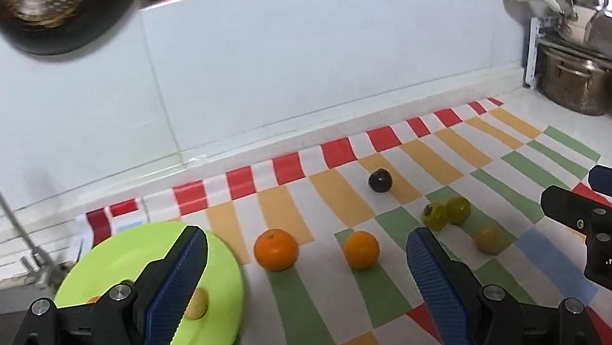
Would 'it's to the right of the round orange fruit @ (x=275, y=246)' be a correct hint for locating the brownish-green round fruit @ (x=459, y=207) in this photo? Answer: yes
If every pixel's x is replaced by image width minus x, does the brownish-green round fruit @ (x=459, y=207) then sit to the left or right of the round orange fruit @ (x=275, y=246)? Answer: left
